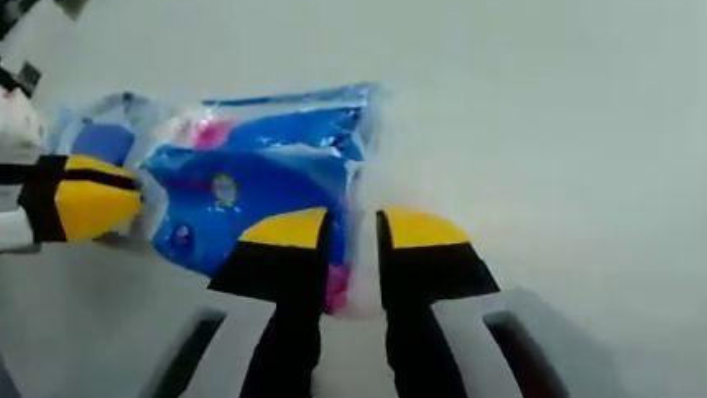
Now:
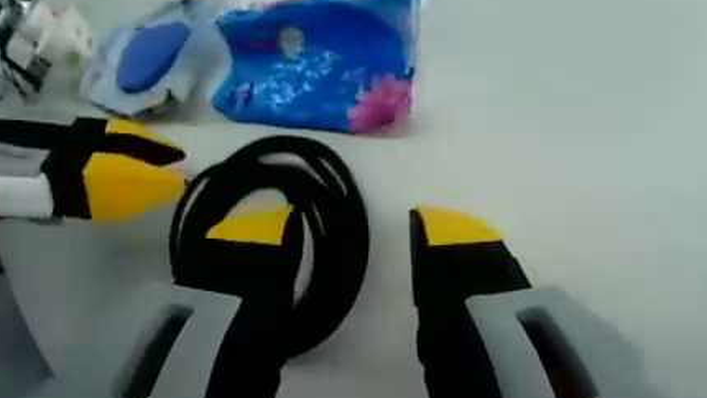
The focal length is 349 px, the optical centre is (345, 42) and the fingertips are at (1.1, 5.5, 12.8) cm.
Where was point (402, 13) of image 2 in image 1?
[334, 180]
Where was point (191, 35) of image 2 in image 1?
[132, 146]
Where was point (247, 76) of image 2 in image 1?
[185, 220]
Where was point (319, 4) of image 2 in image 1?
[249, 154]
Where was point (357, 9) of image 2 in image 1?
[287, 168]
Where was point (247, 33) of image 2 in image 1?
[179, 176]
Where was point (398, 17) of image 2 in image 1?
[330, 183]
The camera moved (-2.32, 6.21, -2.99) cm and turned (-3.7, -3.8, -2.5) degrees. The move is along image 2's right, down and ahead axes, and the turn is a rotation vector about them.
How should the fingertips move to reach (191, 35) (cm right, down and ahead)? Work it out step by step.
Match in image 1: (132, 146)
Lens distortion: too large to triangulate
Depth ≈ 26.6 cm
Right of the camera ≈ -12.6 cm
Down from the camera ≈ -0.6 cm
Offset = (right, down, depth) - fingertips = (-12.6, -0.6, 26.6) - (1.1, 5.5, 12.8) = (-13.7, -6.1, 13.8) cm
Between the fingers? no
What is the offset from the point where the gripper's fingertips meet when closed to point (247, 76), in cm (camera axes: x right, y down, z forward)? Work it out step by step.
Match in image 1: (185, 220)
Lens distortion: too large to triangulate
Depth ≈ 20.3 cm
Right of the camera ≈ -5.9 cm
Down from the camera ≈ 2.0 cm
Offset = (right, down, depth) - fingertips = (-5.9, 2.0, 20.3) - (1.1, 5.5, 12.8) = (-7.0, -3.5, 7.5) cm
Between the fingers? no
